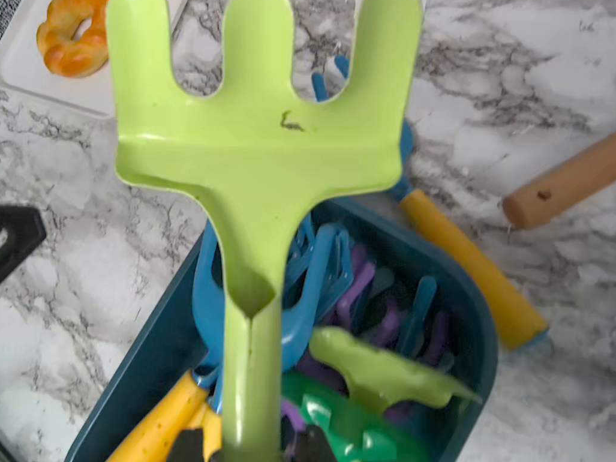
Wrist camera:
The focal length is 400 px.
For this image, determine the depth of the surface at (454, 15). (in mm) Approximately 338 millimeters.
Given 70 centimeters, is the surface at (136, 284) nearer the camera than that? yes
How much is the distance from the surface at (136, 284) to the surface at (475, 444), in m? It comes to 0.258 meters.
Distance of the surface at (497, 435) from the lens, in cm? 25.3 centimeters.
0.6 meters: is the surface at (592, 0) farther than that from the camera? no
